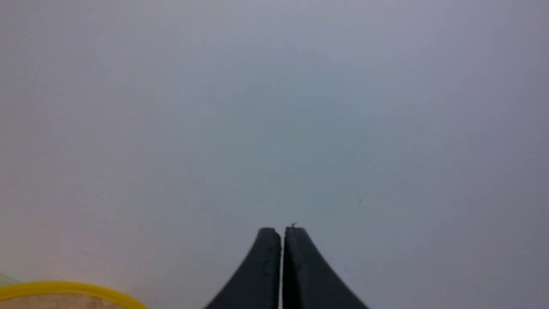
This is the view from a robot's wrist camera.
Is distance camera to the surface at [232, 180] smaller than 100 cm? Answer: yes
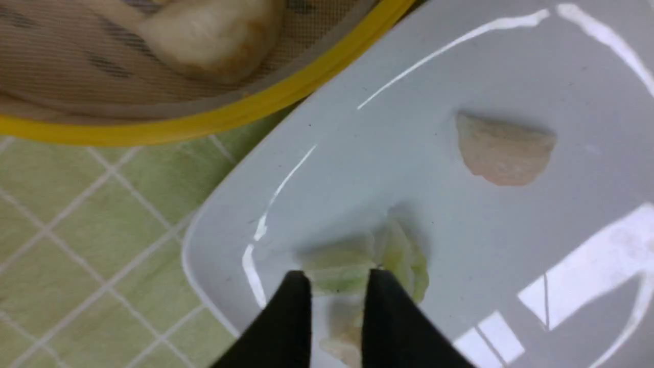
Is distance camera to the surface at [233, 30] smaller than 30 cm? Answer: yes
